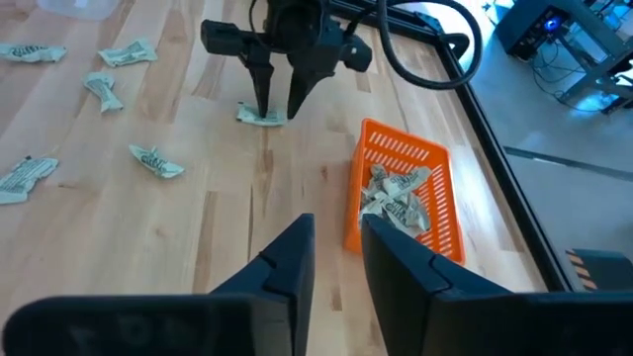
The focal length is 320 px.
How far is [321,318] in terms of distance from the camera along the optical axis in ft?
0.922

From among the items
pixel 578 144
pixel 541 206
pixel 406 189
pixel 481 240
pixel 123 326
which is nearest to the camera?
pixel 123 326

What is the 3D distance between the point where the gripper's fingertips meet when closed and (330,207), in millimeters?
243

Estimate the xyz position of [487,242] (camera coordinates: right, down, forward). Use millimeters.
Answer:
(213, 82, 396)

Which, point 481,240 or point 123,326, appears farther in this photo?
point 481,240

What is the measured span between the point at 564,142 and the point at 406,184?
2793mm

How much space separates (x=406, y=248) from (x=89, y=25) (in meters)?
0.473

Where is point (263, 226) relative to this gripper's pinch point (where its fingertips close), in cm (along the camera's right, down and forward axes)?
(-6.0, 3.0, 20.4)

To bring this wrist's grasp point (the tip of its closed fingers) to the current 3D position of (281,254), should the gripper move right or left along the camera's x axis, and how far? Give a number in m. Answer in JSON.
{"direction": "left", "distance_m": 0.018}

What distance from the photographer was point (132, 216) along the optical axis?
0.278 meters

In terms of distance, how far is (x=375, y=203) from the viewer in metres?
0.339

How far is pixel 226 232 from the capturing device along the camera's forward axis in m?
0.297

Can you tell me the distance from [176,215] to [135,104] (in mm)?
142

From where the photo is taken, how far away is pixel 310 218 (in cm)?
10.3

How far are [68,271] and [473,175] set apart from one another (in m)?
0.474

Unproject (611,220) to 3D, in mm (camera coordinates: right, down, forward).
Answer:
(1924, 283, 2068)

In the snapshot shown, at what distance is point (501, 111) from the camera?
245.3 centimetres

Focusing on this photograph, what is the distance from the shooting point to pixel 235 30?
12.15 inches

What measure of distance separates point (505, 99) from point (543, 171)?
728 mm

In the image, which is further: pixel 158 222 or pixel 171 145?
pixel 171 145

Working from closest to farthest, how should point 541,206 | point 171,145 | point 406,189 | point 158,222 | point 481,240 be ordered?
point 158,222 → point 171,145 → point 406,189 → point 481,240 → point 541,206

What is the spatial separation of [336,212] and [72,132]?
0.271 metres

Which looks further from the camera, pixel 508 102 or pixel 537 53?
pixel 537 53

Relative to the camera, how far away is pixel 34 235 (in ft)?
0.806

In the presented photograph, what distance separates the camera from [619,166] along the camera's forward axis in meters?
2.521

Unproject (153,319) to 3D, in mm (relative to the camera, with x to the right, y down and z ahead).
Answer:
(-18, 16, 36)

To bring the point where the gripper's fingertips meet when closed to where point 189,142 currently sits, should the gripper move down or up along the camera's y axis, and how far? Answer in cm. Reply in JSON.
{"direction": "up", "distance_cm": 5.4}
